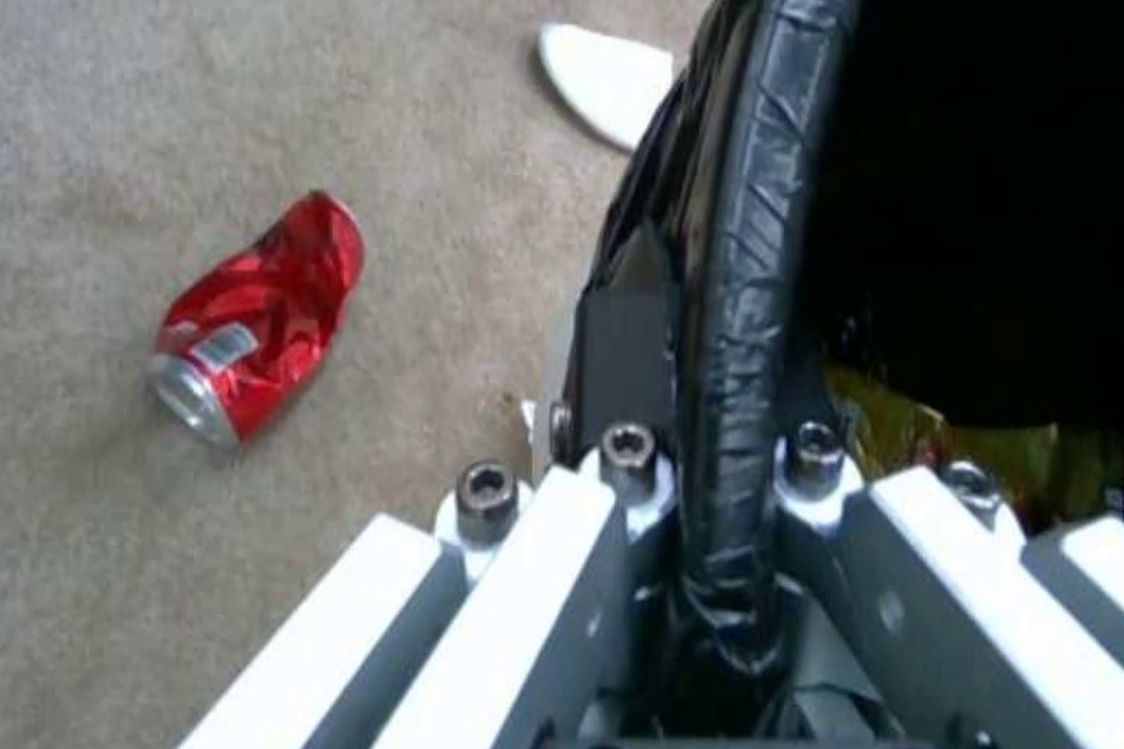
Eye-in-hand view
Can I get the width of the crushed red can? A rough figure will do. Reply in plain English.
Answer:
8 cm, roughly.
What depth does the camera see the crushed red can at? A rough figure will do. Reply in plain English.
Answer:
Roughly 39 cm from the viewpoint.
